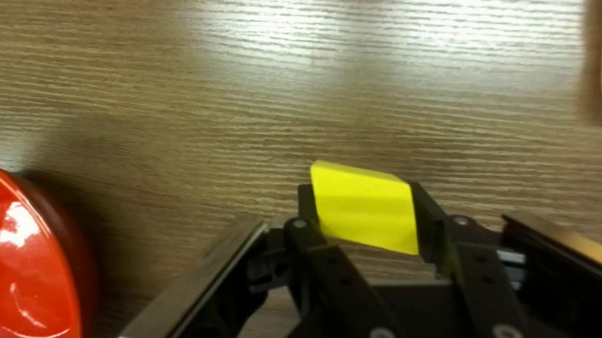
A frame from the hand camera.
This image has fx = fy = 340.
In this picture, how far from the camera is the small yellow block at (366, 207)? 0.14 metres.
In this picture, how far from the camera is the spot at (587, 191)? 0.17 metres.
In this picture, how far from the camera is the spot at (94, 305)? 0.18 metres.
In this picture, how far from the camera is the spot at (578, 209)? 0.17 metres.
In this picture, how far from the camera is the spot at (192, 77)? 0.20 metres.
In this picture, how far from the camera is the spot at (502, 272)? 0.09 metres.
